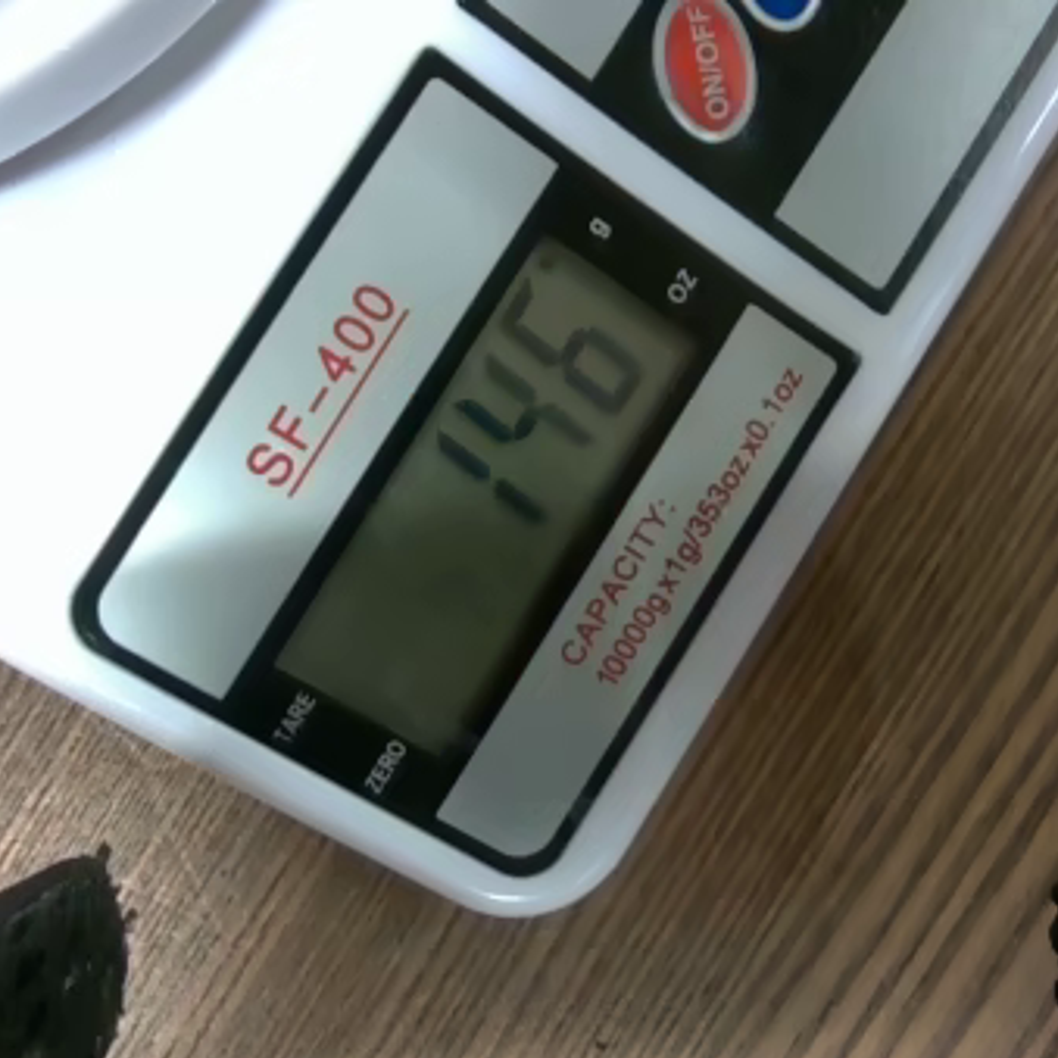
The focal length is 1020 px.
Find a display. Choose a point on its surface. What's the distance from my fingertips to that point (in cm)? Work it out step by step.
Where the fingertips would meet: at (608, 923), depth ~ 9.5 cm
Display: at (485, 513), depth ~ 10.4 cm
Ahead = object depth - fingertip depth = 10.4 - 9.5 = 0.9 cm
Right of the fingertips ~ -1.3 cm
Down from the fingertips ~ -3.9 cm
Total distance = sqrt(ahead**2 + right**2 + down**2) = sqrt(0.9**2 + (-1.3)**2 + (-3.9)**2) = 4.2 cm
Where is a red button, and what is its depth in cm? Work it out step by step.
Location: (710, 82)
Edges: (656, 71), (753, 71)
Size in pixels = 753 - 656 = 97 px
Physical size ~ 1.0 cm
Distance from the camera = focal length * physical size / size in pixels = 1020 * 1.0 / 97 = 10.5 cm
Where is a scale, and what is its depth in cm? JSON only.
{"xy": [341, 410], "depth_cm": 10.1}
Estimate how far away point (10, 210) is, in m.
0.094
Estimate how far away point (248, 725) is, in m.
0.101
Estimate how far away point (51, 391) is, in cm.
9.6
